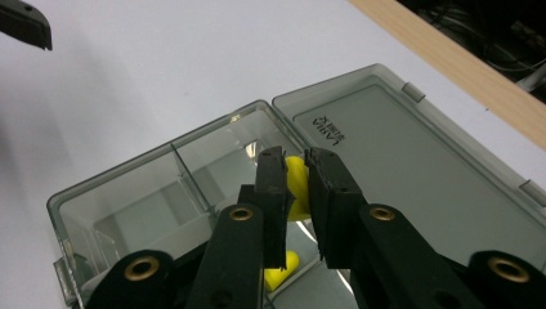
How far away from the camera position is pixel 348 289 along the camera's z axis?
0.164 metres

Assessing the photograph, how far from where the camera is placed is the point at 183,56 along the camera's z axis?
10.10 inches

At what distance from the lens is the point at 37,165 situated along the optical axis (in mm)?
187

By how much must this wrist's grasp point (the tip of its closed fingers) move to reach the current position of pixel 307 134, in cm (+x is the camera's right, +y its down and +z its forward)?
(1.6, -2.3, 8.9)

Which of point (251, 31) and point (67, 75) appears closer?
point (67, 75)

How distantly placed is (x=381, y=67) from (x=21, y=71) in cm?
30.9

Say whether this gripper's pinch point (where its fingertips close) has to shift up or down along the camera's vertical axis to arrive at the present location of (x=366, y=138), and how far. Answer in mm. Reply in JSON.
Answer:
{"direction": "up", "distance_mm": 21}

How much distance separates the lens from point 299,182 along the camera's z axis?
100 millimetres

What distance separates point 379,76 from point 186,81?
0.575 feet

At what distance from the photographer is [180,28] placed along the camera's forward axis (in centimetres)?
27.6

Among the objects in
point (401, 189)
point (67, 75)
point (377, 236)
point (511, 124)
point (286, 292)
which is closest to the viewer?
point (377, 236)

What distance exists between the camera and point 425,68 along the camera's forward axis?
282 millimetres

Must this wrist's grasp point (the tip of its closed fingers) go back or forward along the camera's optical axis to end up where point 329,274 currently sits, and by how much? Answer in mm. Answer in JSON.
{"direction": "forward", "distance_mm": 55}

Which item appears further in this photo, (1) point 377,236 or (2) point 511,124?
(2) point 511,124

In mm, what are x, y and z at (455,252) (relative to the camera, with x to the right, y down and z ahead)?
(120, 64, 181)

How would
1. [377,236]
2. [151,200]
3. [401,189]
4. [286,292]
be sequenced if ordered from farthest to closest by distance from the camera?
[401,189], [151,200], [286,292], [377,236]

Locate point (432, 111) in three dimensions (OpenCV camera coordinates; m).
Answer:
(0.139, -0.038, 0.240)

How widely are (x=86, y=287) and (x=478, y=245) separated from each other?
0.227m

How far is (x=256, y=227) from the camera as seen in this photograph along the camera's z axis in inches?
2.58

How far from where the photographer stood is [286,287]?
161mm

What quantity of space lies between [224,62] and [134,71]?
0.257 feet

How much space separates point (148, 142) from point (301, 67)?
5.96 inches

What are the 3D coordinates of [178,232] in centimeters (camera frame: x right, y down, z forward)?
(-4.0, 3.3, 12.0)

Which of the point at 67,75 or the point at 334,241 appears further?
the point at 67,75

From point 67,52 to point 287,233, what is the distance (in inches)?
9.66

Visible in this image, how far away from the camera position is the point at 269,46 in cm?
27.5

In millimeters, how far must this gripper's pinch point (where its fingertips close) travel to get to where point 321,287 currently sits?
89
